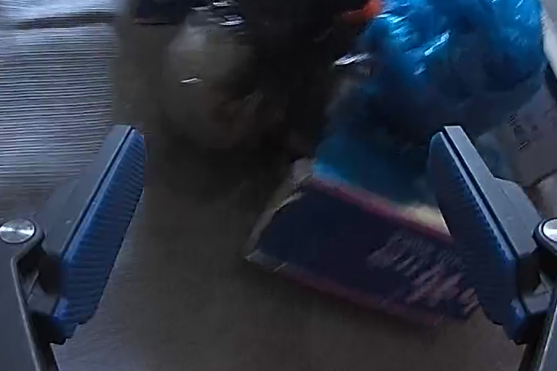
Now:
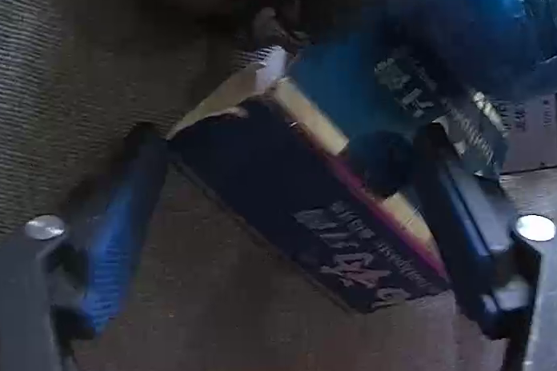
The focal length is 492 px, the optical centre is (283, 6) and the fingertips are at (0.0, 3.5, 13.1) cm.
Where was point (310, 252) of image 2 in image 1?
[395, 288]
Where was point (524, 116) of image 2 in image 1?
[537, 126]
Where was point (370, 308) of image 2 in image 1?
[463, 314]
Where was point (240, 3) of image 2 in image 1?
[267, 134]
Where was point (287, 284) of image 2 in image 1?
[381, 322]
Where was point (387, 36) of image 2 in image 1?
[362, 121]
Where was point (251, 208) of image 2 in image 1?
[331, 269]
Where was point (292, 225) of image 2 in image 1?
[369, 271]
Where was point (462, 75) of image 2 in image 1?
[418, 133]
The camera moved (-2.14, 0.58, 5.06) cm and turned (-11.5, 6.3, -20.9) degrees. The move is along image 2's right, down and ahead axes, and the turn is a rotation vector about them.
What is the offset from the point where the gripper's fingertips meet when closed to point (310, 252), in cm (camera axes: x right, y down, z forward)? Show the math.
Same point in image 1: (395, 288)
Lens distortion: too large to triangulate
Depth by eye ≈ 12.0 cm
Right of the camera ≈ 0.7 cm
Down from the camera ≈ 6.6 cm
From the fingertips = (right, down, depth) − fingertips = (0.7, 6.6, 12.0) − (0.0, 3.5, 13.1) = (0.7, 3.1, -1.1) cm
Would closing now pinch that exact spot? no
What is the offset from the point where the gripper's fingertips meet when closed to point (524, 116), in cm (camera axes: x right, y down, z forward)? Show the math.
Same point in image 1: (537, 126)
Lens distortion: noticeable, but triangulation still works here
Without the rotation = (537, 126) rotated by (11.5, -6.3, 20.9) degrees = (427, 90)
Parallax in x = 427 − 524 = -97 px
Pixels from centre = 427 − 283 = 144 px
Depth = (focal length × move right − pixels from centre × move ahead) / parallax = (492 × (-2.14) − 144 × 5.06) / (-97) = (-1052.88 − 728.64) / (-97) = -1781.52 / (-97) = 18.4 cm
Right of the camera ≈ 10.0 cm
Down from the camera ≈ 4.6 cm
From the fingertips = (right, down, depth) − fingertips = (10.0, 4.6, 18.4) − (0.0, 3.5, 13.1) = (10.0, 1.1, 5.3) cm
Would closing now pinch that exact spot? no
